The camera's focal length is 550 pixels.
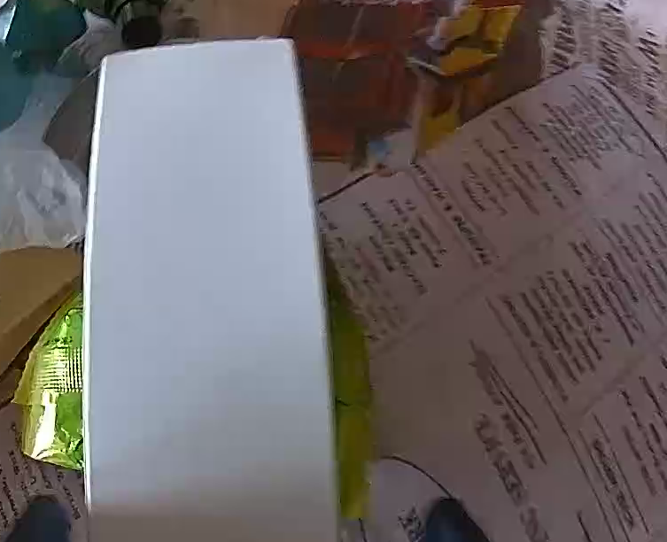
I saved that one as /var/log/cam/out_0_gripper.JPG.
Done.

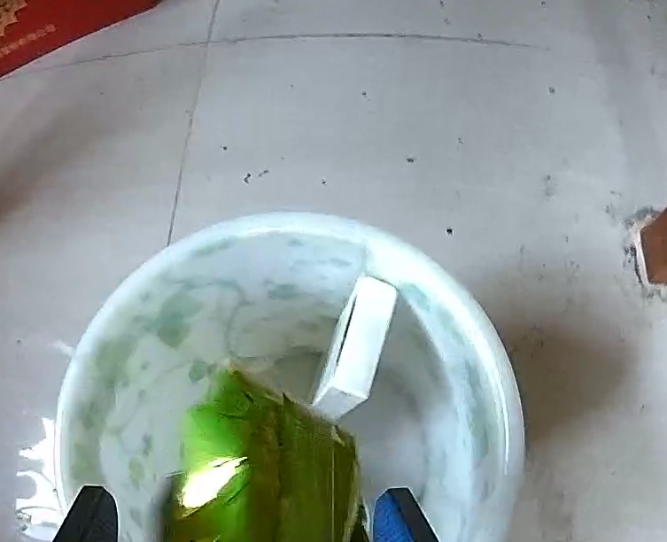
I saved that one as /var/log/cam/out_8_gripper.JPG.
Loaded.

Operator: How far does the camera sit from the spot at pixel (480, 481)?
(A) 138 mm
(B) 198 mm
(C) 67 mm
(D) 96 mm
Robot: B
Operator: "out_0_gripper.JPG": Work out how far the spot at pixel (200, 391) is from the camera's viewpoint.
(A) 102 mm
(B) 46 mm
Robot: A
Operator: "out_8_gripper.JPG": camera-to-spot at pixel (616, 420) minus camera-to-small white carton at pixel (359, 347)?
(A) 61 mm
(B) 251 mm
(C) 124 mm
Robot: C
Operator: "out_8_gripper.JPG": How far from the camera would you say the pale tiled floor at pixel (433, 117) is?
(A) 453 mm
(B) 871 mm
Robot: A
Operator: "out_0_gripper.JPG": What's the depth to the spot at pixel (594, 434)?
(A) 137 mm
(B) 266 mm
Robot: A
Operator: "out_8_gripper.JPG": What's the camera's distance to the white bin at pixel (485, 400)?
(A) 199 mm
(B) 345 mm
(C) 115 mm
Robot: A
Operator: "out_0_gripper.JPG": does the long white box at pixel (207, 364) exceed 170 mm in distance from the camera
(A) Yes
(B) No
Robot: B
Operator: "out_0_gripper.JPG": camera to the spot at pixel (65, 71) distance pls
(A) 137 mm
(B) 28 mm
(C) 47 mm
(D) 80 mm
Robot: A
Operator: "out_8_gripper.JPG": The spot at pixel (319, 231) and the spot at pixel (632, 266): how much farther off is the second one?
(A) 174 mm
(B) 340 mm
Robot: A
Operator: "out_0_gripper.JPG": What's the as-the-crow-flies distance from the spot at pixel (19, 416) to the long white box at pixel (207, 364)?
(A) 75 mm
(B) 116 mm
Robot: A
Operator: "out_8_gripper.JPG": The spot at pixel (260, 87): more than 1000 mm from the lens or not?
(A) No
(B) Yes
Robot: A
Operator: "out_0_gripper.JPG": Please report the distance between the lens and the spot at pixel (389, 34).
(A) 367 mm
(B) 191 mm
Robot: B
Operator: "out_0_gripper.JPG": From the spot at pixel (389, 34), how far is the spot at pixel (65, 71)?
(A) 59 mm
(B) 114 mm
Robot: B
